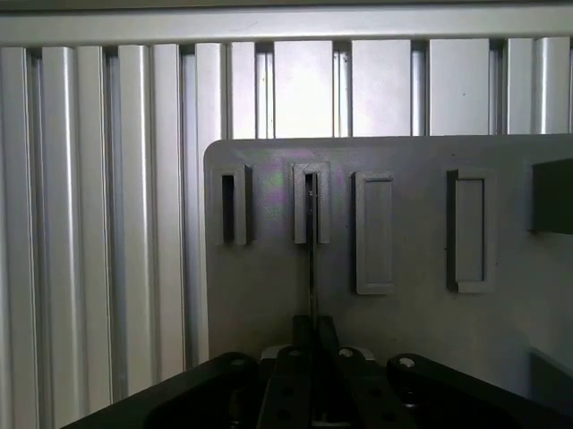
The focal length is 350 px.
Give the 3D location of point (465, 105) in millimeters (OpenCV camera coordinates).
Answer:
(92, -58, 179)

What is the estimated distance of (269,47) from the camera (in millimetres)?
183

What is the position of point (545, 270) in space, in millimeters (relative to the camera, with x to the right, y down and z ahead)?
(128, 26, 172)

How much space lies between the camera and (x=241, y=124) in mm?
181

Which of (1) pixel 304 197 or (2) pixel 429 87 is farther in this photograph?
(2) pixel 429 87

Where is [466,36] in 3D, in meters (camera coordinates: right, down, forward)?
(0.092, -0.094, 0.179)

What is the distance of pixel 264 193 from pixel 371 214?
0.052m

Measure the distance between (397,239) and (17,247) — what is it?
196mm

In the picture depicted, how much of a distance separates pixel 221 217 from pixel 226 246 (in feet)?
0.090

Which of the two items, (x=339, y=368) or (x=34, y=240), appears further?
(x=34, y=240)

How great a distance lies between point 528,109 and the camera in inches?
7.04

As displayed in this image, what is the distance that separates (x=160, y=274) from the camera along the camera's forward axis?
18.4 centimetres

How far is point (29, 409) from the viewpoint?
0.185 metres

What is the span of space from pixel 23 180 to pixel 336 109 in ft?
0.550

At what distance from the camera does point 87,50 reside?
0.180 metres

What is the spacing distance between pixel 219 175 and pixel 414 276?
0.343 ft

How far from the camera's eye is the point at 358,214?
164 mm

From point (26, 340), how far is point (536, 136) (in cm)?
28.1

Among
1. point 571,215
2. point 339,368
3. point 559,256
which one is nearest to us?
point 339,368

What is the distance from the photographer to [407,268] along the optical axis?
172mm

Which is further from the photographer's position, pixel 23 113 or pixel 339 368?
pixel 23 113

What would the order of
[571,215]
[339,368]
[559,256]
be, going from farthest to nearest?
[559,256] > [571,215] > [339,368]

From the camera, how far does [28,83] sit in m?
0.182
